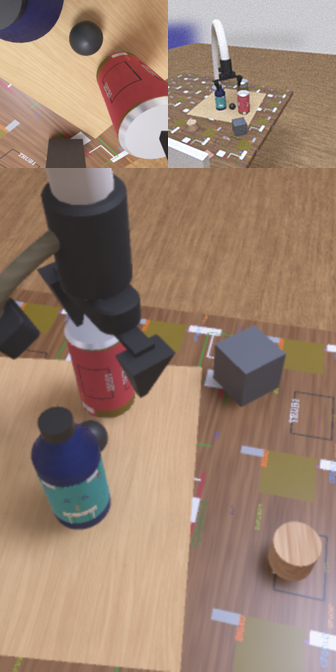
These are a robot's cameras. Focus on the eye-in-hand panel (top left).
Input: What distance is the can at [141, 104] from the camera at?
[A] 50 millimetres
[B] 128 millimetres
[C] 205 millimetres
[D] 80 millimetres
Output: [B] 128 millimetres
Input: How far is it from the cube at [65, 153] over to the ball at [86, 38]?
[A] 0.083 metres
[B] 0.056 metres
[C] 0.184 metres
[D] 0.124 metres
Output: [C] 0.184 metres
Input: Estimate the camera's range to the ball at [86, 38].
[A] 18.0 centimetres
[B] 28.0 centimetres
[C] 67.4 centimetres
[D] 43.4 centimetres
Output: [A] 18.0 centimetres
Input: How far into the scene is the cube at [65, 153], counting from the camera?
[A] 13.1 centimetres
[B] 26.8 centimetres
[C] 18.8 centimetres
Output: [B] 26.8 centimetres
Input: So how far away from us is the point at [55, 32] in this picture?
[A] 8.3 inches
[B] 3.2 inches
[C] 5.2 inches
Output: [A] 8.3 inches
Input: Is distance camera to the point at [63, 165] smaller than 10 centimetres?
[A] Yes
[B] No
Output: [B] No
